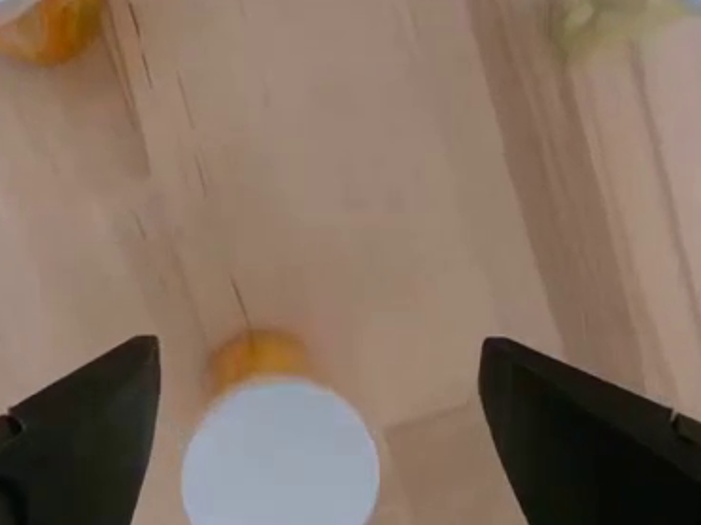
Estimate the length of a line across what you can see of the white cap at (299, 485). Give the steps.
Actual size: about 4.3 cm
Edges: (195, 433), (367, 519)
Size in pixels = sqrt((367 - 195)^2 + (519 - 433)^2) = 192 px
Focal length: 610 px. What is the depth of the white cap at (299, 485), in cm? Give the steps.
Depth = focal length * actual size / size in pixels = 610 * 4.3 / 192 = 13.7 cm
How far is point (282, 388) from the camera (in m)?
0.133
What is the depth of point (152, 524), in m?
0.202
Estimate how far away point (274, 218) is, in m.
0.194
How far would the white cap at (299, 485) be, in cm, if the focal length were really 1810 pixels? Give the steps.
Depth = focal length * actual size / size in pixels = 1810 * 4.3 / 192 = 40.5 cm
